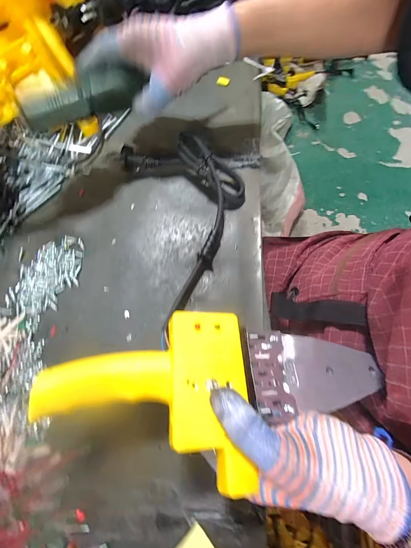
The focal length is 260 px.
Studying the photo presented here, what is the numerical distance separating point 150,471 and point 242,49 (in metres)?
0.435

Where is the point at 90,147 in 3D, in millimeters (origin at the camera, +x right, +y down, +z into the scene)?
(-160, -176, 362)

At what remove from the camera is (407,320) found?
0.212 metres

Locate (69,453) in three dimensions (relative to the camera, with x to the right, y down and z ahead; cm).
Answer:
(-12.8, 16.8, 24.4)

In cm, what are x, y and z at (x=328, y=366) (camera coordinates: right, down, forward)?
(12.0, 9.1, 25.6)

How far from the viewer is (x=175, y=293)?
0.297 m

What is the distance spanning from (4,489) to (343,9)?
54.7cm

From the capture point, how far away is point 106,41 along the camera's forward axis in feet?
0.848

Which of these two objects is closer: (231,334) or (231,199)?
(231,334)

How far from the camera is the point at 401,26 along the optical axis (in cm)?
26.4

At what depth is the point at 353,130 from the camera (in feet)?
4.504

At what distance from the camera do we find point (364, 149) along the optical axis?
1.318 metres

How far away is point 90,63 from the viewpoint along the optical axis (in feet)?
0.868

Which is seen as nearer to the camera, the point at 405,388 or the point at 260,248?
the point at 405,388

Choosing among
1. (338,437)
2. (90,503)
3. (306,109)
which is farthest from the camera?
(306,109)

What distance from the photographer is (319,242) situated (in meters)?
0.464

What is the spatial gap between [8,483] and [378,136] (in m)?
1.787

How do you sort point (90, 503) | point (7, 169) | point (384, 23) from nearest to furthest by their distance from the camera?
point (90, 503)
point (384, 23)
point (7, 169)

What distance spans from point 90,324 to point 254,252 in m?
0.201

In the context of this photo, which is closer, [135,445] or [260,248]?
[135,445]

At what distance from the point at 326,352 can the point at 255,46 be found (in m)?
0.329

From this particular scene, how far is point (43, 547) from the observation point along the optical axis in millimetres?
218

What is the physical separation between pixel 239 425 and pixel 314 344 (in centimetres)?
12.7
